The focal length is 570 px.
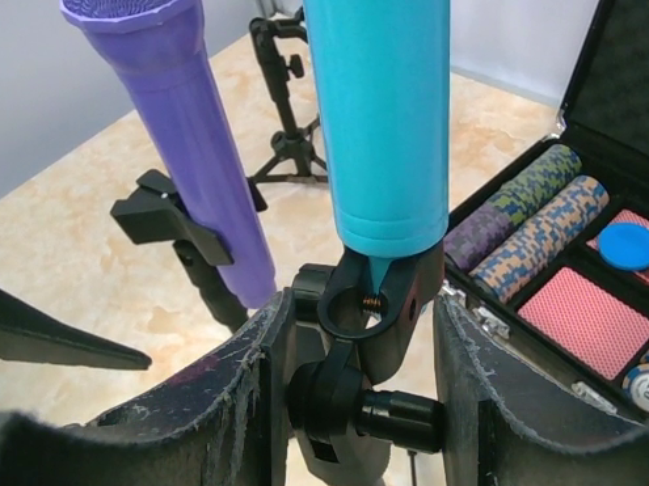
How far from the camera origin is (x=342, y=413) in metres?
0.120

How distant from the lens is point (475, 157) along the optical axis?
1.992 ft

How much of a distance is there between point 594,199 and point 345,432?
441mm

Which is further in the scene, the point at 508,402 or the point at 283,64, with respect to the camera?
the point at 283,64

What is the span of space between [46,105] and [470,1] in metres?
0.561

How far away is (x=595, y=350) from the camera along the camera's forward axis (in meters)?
0.418

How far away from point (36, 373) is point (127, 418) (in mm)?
539

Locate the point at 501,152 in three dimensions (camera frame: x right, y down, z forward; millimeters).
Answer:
(195, -99, 605)

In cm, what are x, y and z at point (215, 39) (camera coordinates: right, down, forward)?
(-17.0, -32.2, 91.1)

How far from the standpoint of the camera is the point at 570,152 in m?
0.521

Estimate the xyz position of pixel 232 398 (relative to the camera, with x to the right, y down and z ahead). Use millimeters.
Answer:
(-13, 22, 84)

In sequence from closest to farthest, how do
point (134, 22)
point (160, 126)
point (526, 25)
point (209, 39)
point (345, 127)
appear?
point (345, 127)
point (134, 22)
point (160, 126)
point (526, 25)
point (209, 39)

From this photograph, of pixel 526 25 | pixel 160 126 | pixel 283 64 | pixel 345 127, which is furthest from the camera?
pixel 526 25

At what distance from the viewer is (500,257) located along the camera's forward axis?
462 mm

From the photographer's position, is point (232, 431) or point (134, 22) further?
point (134, 22)

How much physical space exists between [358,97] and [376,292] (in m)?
0.053

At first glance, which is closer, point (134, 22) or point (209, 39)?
point (134, 22)

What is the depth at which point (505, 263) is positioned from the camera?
456 millimetres

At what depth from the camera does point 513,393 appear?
83 mm

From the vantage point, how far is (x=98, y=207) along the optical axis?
682 millimetres

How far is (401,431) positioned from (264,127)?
63.2cm

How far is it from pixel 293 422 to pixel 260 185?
1.761ft

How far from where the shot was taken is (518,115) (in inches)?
25.05
